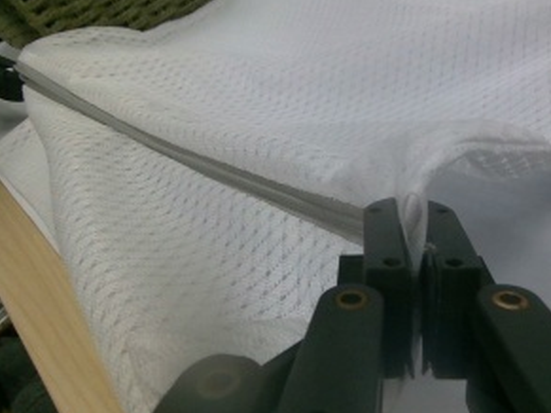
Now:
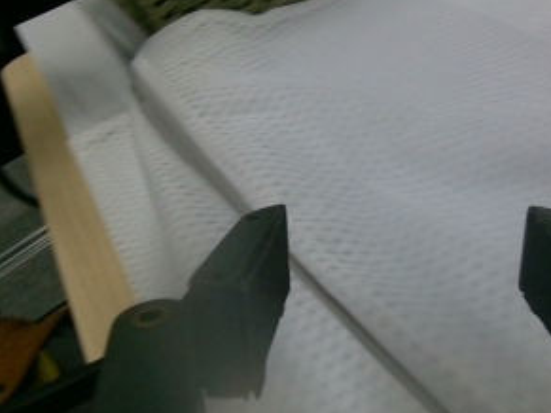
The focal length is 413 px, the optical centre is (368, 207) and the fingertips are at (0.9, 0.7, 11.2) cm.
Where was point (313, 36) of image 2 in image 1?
[197, 38]
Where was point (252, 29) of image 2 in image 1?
[141, 39]
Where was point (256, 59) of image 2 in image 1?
[140, 49]
